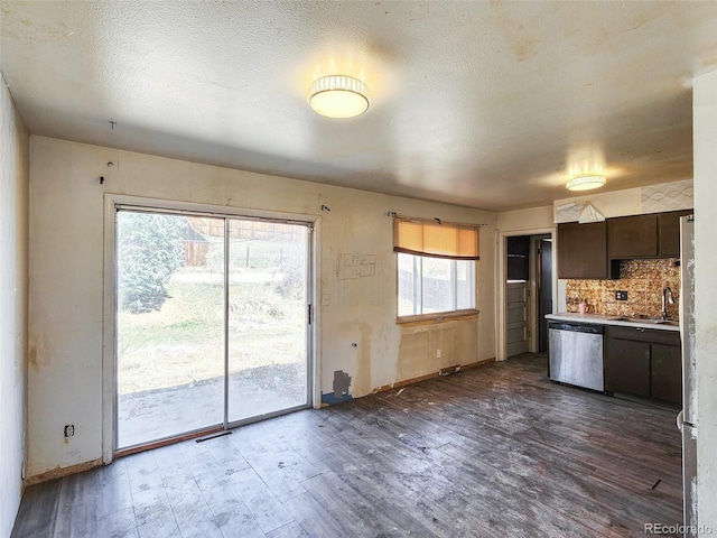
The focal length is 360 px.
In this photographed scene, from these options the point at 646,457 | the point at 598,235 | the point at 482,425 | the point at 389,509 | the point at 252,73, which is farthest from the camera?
the point at 598,235

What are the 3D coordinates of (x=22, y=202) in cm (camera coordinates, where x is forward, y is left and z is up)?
(239, 223, 44)

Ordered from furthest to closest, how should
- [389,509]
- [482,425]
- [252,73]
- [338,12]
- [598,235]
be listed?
[598,235]
[482,425]
[389,509]
[252,73]
[338,12]

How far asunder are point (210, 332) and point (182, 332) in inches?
9.6

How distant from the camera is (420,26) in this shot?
146 centimetres

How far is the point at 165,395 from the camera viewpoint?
320 cm

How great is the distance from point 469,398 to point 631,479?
182cm

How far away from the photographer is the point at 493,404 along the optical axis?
4.08 metres

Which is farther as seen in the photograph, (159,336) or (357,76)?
(159,336)

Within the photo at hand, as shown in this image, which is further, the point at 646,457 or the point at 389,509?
the point at 646,457

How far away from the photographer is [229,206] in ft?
11.3

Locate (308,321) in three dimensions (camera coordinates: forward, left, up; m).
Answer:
(3.99, 0.55, -0.58)

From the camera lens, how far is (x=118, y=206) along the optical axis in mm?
2938

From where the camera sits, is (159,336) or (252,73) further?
(159,336)

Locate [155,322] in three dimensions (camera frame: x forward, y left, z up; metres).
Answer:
(3.14, 1.77, -0.46)

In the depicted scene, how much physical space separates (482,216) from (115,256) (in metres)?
5.02

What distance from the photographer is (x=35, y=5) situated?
1325 millimetres

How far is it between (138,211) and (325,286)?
1.93 m

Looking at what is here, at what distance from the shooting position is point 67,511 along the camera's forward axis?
2266 millimetres

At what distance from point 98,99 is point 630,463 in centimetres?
442

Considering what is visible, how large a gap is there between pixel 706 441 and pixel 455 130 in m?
2.23

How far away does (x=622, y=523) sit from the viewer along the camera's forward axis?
6.98 ft

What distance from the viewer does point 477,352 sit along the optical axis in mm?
5816
